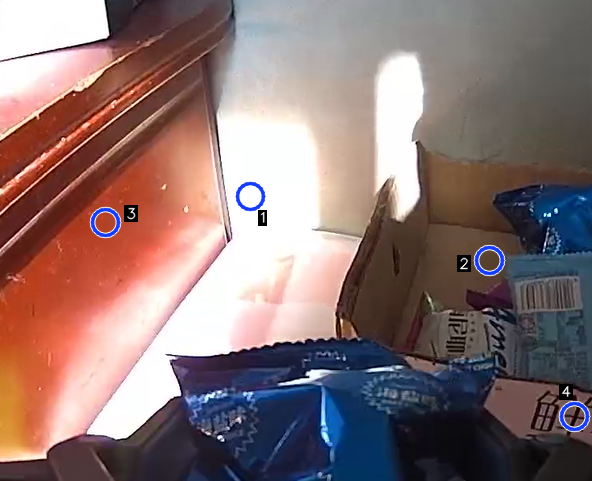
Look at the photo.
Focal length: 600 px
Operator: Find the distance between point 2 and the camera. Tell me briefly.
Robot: Close to 38.3 cm.
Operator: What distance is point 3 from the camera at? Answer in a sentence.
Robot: The depth is 31.4 cm.
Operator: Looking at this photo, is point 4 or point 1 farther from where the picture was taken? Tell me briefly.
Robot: point 1
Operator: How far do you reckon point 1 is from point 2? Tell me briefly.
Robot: Around 19.2 cm.
